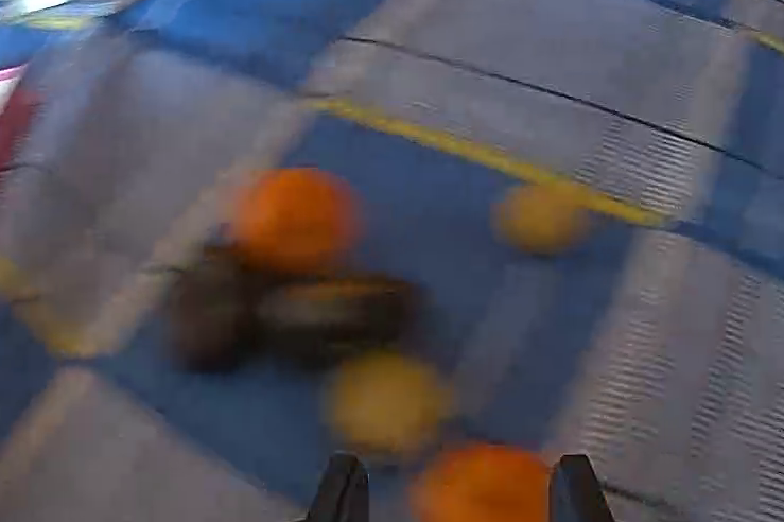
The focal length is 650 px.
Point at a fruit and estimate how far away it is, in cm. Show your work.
Position in the image: (385, 402)
Opposite edges: (326, 385), (439, 426)
Apparent size = sqrt((439 - 326)**2 + (426 - 385)**2) = 120 px
Physical size ~ 3.5 cm
Distance from the camera = focal length * physical size / apparent size = 650 * 3.5 / 120 = 19.0 cm
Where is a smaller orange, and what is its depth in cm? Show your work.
Position in the image: (297, 215)
Opposite edges: (230, 221), (356, 221)
Apparent size = 356 - 230 = 126 px
Physical size ~ 4.5 cm
Distance from the camera = focal length * physical size / apparent size = 650 * 4.5 / 126 = 23.2 cm
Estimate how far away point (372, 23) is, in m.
0.32
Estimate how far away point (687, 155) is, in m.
0.27
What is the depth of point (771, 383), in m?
0.21
